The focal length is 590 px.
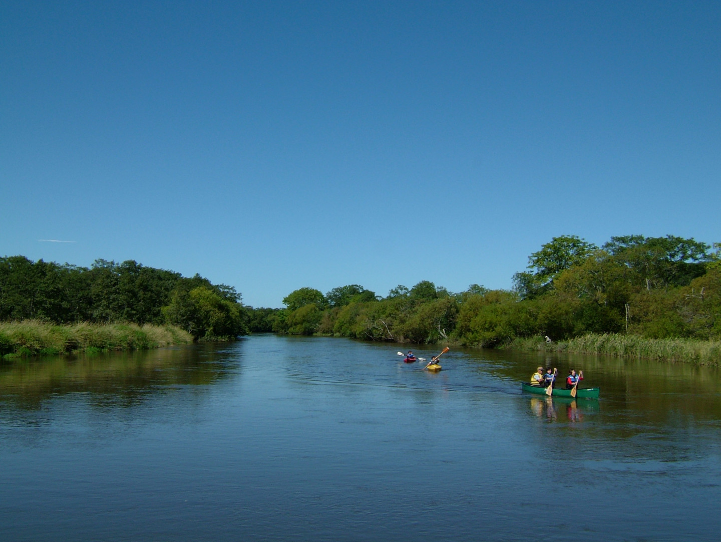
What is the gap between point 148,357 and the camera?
48.7 meters

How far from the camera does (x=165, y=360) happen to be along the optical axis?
1821 inches

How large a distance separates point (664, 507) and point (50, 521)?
11.4 meters

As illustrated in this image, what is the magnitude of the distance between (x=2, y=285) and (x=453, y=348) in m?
49.8

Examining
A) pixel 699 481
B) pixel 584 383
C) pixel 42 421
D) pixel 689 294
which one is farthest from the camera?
pixel 689 294

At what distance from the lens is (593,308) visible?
6203cm

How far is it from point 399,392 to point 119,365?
20780mm

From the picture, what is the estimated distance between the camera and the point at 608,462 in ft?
48.9

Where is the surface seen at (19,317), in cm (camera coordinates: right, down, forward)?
(-3260, 447, 5628)

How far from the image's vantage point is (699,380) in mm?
32531

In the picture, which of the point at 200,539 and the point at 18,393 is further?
the point at 18,393

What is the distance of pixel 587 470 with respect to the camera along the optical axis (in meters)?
14.2

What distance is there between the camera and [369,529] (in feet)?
33.6

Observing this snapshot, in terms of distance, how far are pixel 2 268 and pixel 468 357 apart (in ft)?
164

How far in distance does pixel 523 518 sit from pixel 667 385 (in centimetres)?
2360

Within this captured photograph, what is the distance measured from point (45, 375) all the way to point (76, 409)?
1138cm

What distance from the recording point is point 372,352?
63406 millimetres

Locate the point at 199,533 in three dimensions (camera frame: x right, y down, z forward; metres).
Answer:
(-2.72, 4.43, 9.93)

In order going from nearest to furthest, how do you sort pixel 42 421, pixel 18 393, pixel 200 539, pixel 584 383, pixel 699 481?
pixel 200 539 < pixel 699 481 < pixel 42 421 < pixel 18 393 < pixel 584 383

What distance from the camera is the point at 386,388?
30.5m

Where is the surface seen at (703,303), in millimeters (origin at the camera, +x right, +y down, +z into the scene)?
(27799, 2656, 47719)

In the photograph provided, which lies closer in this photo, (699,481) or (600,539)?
(600,539)

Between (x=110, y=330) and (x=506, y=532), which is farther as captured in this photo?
(x=110, y=330)
